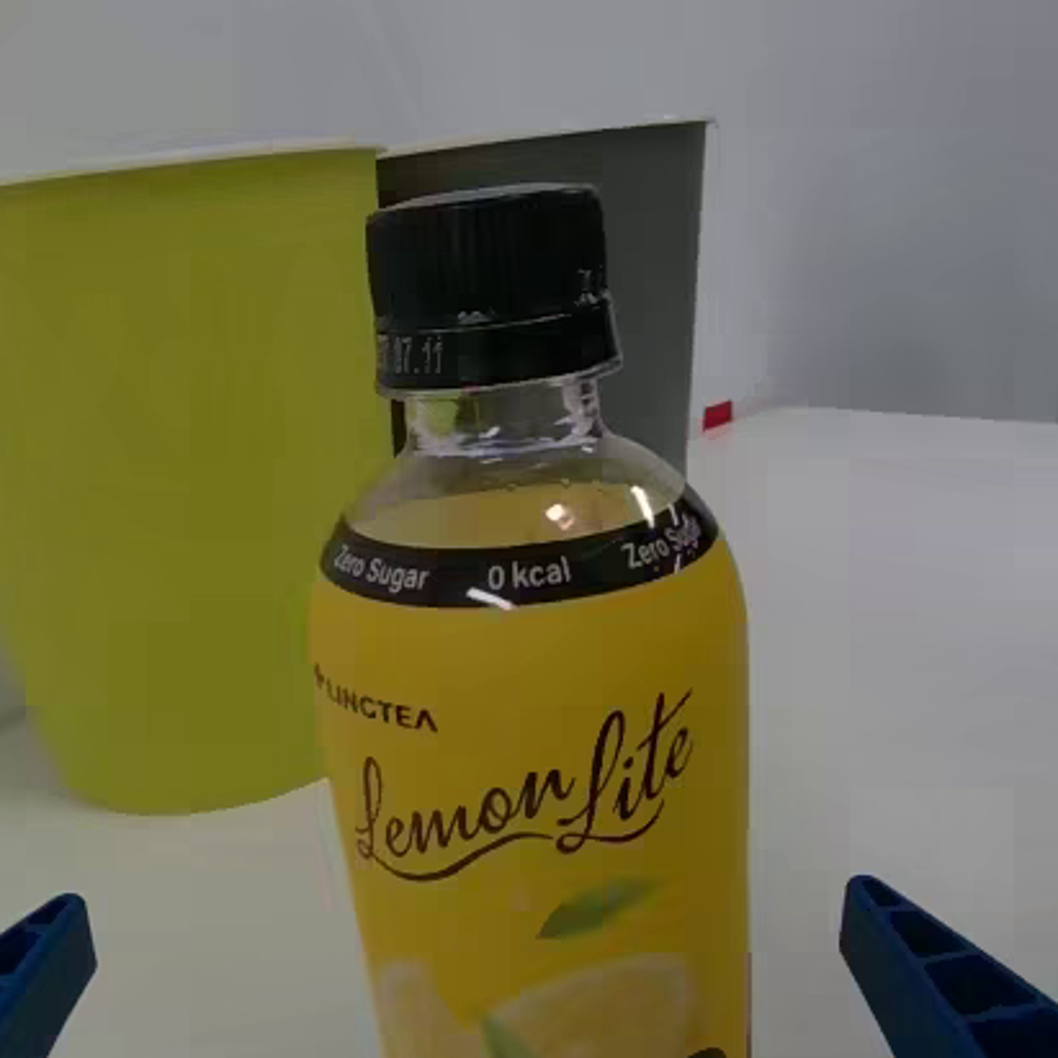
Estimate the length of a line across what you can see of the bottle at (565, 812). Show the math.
Physical size ≈ 5.8 cm
Edges: (338, 827), (747, 800)
Size in pixels = √((747 − 338)² + (827 − 800)²) = 410 px
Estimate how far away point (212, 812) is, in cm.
39.3
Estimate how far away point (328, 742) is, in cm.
14.1
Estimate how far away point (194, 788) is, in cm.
38.8
